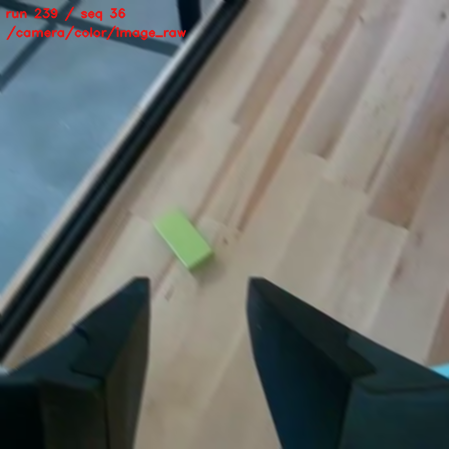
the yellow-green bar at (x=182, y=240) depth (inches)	15
